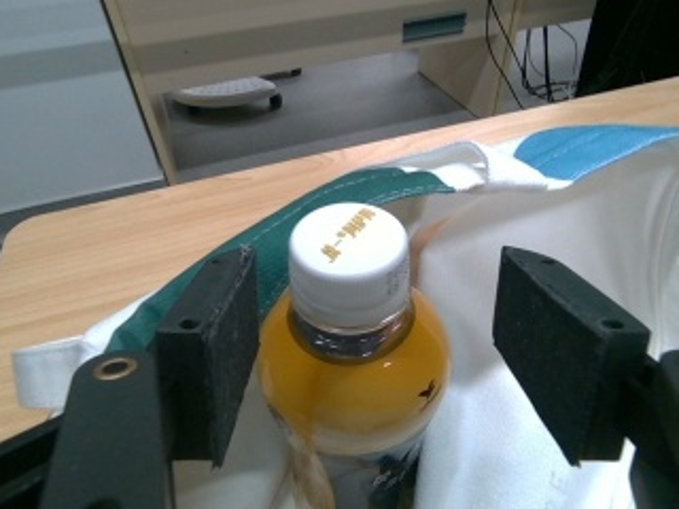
Prompt: What's the camera's distance to the spot at pixel (631, 300)? Use cm. Round it.
Response: 23

Prompt: What is the distance between the spot at pixel (249, 73) and the spot at pixel (548, 124), measured point to point? Use cm. Round it.
Response: 104

Prompt: Need to know if the spot at pixel (62, 306) is further from the camera than the spot at pixel (249, 73). (Y/N)
Response: N

Prompt: Camera distance of the spot at pixel (542, 51)? Use cm. Round it.
Response: 171

Prompt: Based on this photo, what's the distance between the spot at pixel (62, 306) and the spot at pixel (542, 51)? Use cm. Round it.
Response: 185

